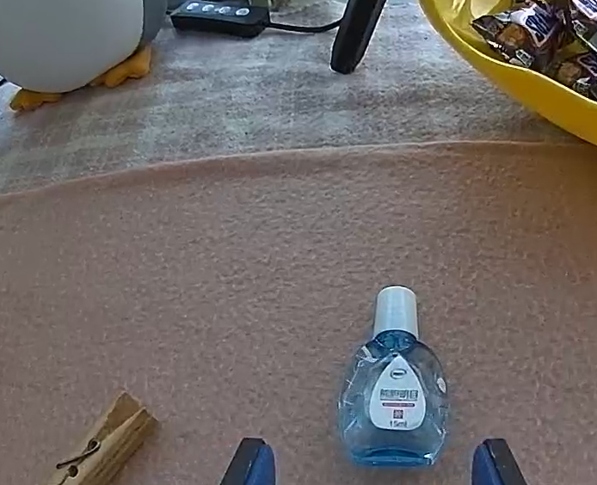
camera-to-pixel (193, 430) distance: 158 millimeters.
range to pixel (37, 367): 184 millimeters.
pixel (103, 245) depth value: 216 millimeters.
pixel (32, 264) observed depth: 219 millimeters.
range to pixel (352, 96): 249 millimeters.
